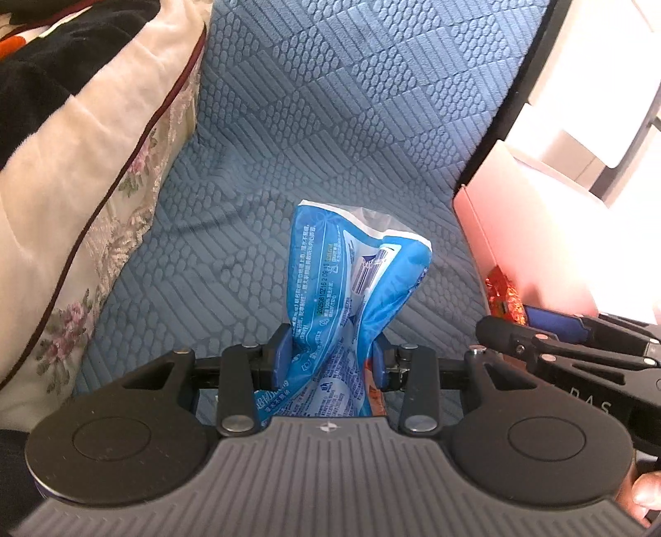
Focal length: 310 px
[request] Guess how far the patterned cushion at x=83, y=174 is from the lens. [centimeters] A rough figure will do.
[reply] 14
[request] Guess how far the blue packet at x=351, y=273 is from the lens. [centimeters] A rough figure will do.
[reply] 15
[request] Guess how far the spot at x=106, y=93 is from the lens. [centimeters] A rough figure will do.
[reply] 15
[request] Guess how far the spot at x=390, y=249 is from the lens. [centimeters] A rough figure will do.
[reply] 15
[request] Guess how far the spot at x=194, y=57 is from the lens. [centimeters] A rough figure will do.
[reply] 25
